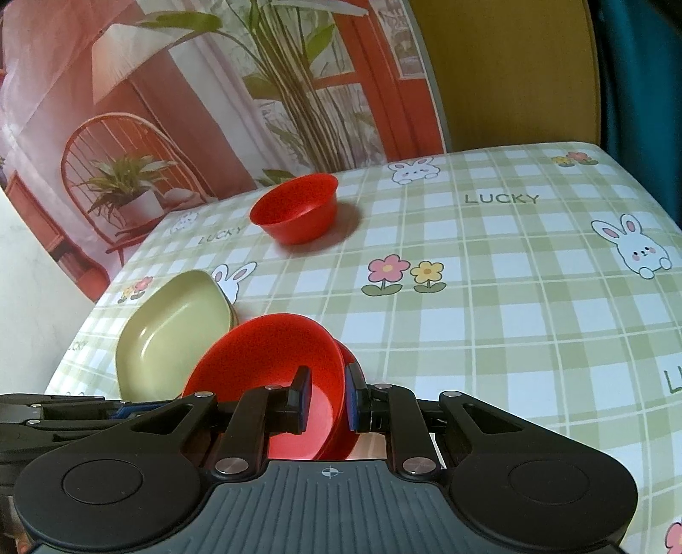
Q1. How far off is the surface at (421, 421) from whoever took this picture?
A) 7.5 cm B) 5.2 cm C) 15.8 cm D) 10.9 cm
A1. A

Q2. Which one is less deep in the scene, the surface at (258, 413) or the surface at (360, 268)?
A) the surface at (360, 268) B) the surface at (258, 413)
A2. B

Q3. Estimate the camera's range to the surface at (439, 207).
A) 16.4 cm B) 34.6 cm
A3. B

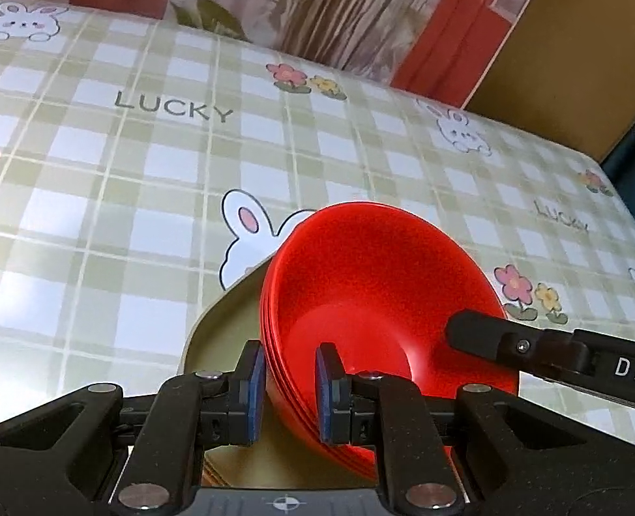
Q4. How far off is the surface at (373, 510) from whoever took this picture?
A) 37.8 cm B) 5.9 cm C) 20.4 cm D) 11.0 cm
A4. B

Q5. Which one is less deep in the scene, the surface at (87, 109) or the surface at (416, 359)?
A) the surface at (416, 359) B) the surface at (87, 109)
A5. A

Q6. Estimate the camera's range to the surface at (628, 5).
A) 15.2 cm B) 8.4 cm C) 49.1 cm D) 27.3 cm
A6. C

